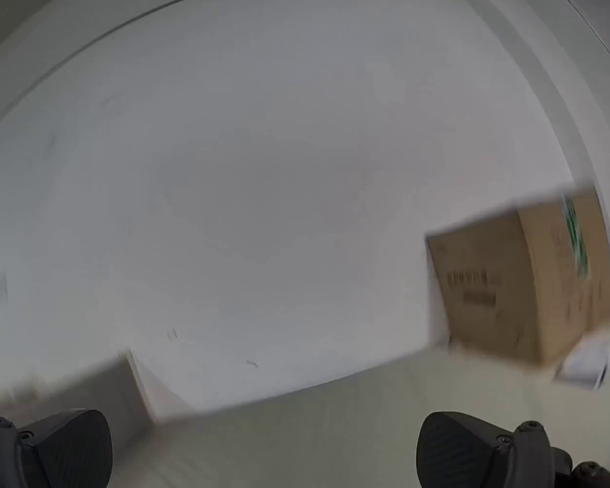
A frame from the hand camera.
How much is the distance from the point at 135,285 to the point at 104,368, in m? Roughly is fine. Reply in plain English.
Answer: distance from the point at 135,285 to the point at 104,368 is roughly 0.4 m
Distance of the point at 357,126 relative to the point at 296,132, in m? Roughly is fine. Reply in plain English.
Answer: The segment joining the point at 296,132 and the point at 357,126 has a length of 0.3 m.
Which is nearest the camera out of the point at 93,73 and the point at 135,285? Reply in plain English.
Answer: Of the point at 135,285 and the point at 93,73, the one nearer the lens is the point at 135,285.
Is the point at 409,71 set back farther from the camera than the point at 104,368? Write 1 for yes and 0 for no.
Answer: 1
What's the distance to the point at 63,86 from the camera position, in m? Roughly is fine. Reply in plain English.
Answer: From the viewpoint of this photo, the point at 63,86 is 1.3 m away.
What depth does the camera see the point at 357,126 at, in m? Roughly is fine. Reply in plain English.
Answer: From the viewpoint of this photo, the point at 357,126 is 1.3 m away.
